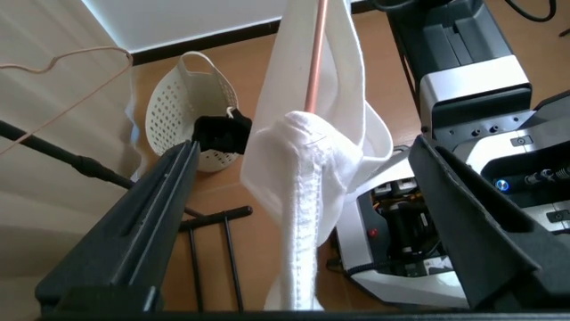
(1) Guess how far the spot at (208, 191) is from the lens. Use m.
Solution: approximately 1.385 m
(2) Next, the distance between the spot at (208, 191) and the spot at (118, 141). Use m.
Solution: approximately 0.457 m
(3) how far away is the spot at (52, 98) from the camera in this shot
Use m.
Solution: approximately 0.944 m
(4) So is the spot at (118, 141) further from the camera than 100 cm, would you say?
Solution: yes
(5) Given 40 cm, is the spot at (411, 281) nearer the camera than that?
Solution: no
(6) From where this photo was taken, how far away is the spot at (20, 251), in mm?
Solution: approximately 733 mm
